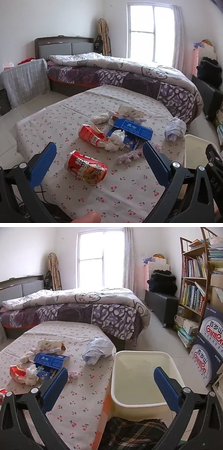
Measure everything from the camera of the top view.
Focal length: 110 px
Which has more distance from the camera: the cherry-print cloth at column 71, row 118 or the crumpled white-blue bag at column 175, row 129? The cherry-print cloth
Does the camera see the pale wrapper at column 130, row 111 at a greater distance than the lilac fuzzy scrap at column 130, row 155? Yes
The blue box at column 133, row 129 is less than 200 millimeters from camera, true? No
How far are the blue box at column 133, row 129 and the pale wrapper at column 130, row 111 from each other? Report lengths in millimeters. 70 millimeters
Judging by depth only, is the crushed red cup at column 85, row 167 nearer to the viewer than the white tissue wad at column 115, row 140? Yes
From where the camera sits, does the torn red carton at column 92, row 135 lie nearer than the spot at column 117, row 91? Yes
